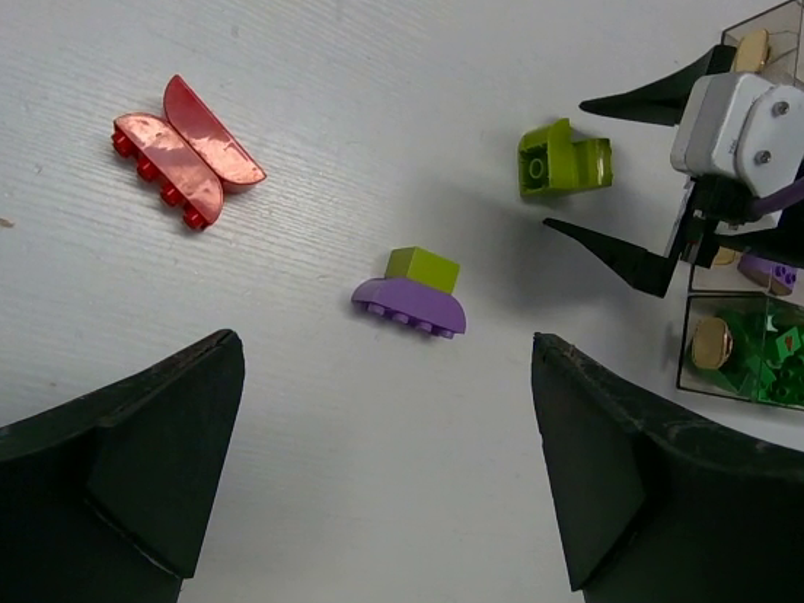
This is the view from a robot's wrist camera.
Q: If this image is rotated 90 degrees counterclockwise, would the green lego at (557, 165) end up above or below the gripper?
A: above
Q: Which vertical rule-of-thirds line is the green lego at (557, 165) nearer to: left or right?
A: right
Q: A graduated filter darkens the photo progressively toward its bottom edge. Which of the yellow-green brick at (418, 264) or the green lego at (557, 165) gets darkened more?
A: the yellow-green brick
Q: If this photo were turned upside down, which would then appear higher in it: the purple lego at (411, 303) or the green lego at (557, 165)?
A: the purple lego
